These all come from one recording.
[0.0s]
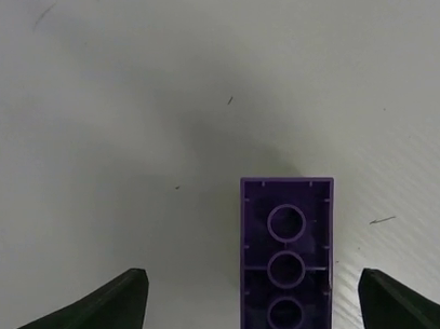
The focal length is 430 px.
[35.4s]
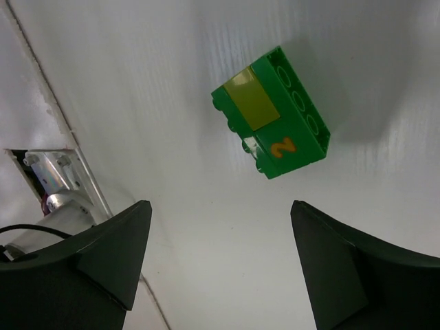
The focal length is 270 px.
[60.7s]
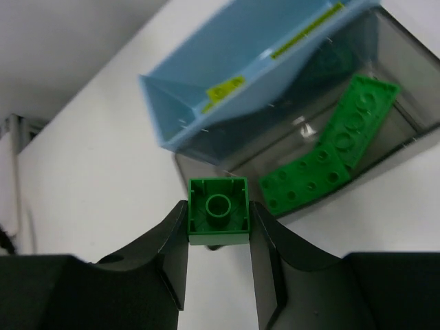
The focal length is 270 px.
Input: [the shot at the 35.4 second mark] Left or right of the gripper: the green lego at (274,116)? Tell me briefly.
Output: With the gripper as reference, the green lego at (274,116) sits to the right.
